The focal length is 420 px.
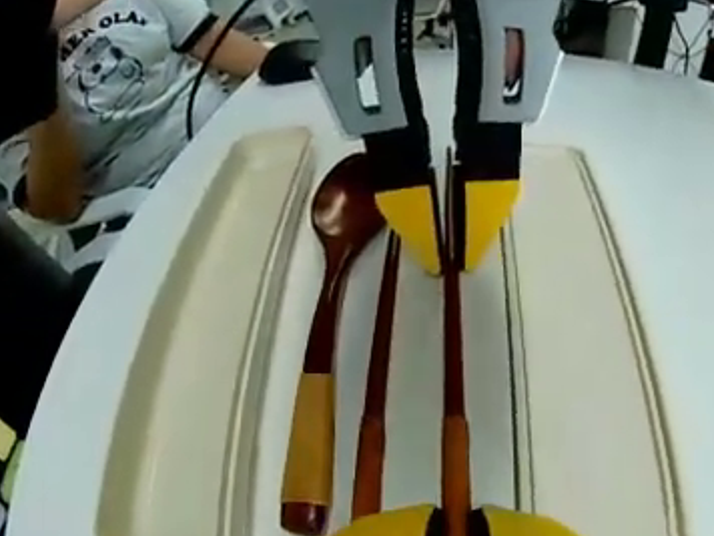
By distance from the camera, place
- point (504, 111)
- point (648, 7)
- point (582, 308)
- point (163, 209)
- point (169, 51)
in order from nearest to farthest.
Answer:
1. point (504, 111)
2. point (582, 308)
3. point (163, 209)
4. point (648, 7)
5. point (169, 51)

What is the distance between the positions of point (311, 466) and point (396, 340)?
2.32 inches

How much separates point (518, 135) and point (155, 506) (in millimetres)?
191

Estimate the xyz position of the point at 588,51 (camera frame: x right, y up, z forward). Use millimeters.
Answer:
(1209, 1288, 1911)

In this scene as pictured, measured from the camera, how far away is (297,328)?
173mm

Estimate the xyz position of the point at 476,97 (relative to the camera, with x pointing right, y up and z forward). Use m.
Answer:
(0.038, 0.060, 0.135)

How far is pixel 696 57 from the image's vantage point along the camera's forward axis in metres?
1.27

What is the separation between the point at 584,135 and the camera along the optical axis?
0.25 metres

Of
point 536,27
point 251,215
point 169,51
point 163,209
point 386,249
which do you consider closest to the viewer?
point 536,27

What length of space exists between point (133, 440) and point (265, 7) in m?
2.94

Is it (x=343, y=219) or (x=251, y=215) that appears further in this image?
(x=251, y=215)

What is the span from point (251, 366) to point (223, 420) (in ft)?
0.08

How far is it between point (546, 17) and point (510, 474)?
0.496 feet

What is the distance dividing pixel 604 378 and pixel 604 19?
2481 millimetres

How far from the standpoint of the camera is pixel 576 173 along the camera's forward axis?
220 millimetres

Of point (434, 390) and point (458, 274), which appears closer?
point (434, 390)

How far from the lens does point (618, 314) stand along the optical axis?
0.488ft

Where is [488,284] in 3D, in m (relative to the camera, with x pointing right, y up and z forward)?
(0.055, -0.006, 0.173)

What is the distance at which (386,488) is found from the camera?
121 millimetres

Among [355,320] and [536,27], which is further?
[355,320]

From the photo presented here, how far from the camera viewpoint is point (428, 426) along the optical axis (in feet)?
0.44

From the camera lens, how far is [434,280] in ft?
0.59

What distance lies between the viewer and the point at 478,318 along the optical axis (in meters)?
0.16
